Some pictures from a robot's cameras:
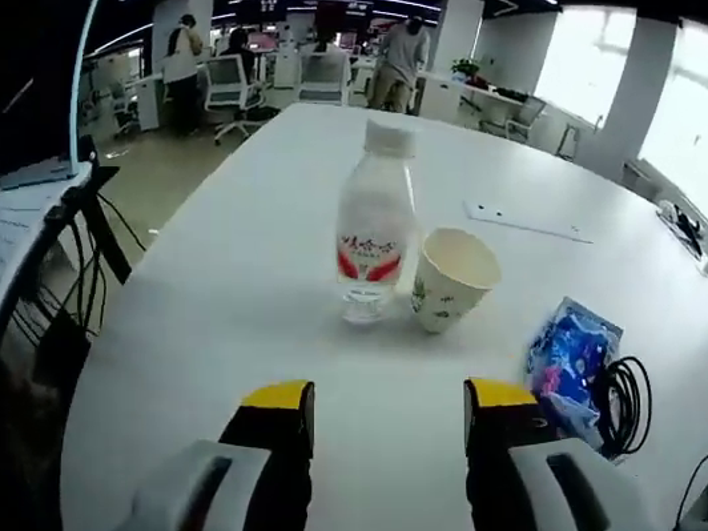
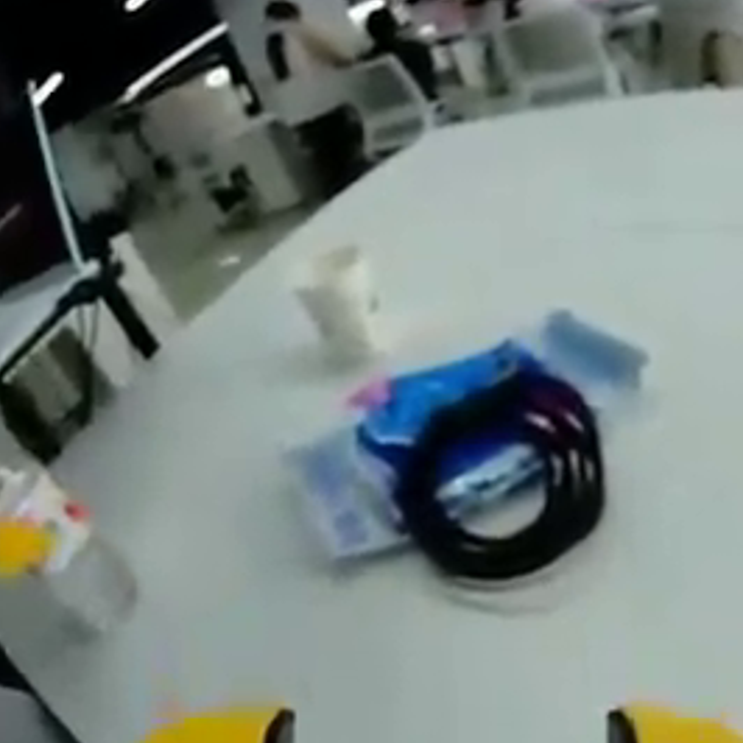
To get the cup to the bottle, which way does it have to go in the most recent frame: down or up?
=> down
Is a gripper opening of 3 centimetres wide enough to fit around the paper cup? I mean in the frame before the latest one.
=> no
